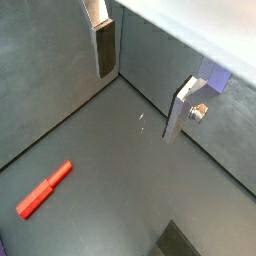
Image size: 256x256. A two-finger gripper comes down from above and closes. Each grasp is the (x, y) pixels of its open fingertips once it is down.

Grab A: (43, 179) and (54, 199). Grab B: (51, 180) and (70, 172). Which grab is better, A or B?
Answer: A

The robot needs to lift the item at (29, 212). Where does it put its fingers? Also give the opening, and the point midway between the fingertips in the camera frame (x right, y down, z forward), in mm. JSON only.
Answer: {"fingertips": [[33, 186], [57, 198]], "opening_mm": 53, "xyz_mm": [-145, 86, 283]}

